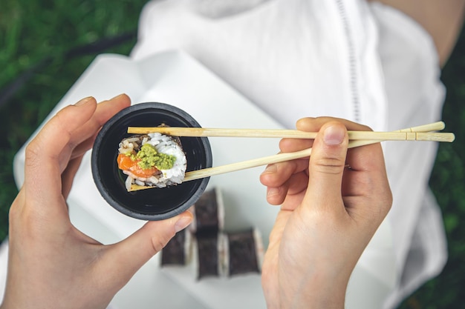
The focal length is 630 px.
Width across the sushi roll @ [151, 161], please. 4.4 centimeters
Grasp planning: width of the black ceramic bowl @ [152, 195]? 7.5 centimeters
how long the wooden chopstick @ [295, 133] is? 20.2 centimeters
